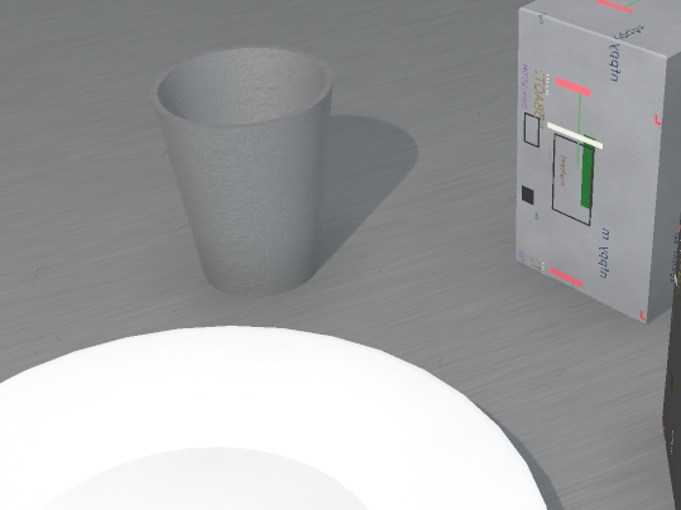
Input: The point at (396, 304) or the point at (193, 463), farther from camera? Reply in plain English.
Output: The point at (396, 304) sits farther back.
Input: The point at (372, 217) or the box at pixel (605, 135), farther from camera? Reply in plain English.
Output: The point at (372, 217) sits farther back.
Input: How far off is the point at (341, 352) from whoever took this picture? Reply in plain English.
Output: About 0.547m from the camera.
Input: What's the depth to the point at (229, 231)? Reply in plain English.
Output: Looks like 0.595m.
Input: What's the length of the vector from the point at (497, 355) to the box at pixel (605, 135)? Reply in plain English.
Output: approx 0.102m
Input: Camera-to-point at (497, 355) range? Reply in plain English.
Output: 0.574m from the camera.
